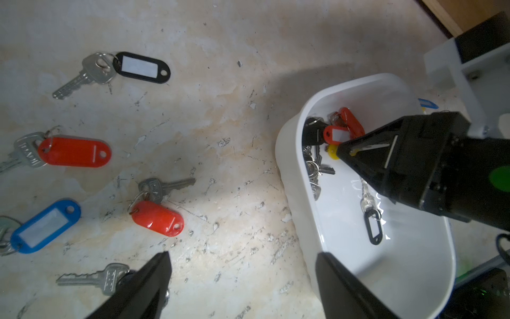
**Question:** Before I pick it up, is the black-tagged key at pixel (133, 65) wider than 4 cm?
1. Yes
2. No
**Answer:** 2. No

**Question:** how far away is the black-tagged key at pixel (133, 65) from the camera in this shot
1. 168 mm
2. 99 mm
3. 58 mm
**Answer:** 1. 168 mm

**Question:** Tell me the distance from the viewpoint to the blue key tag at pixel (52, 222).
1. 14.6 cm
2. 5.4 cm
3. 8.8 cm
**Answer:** 1. 14.6 cm

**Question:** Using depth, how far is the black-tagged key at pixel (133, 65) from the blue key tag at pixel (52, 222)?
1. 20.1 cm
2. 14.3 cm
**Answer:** 2. 14.3 cm

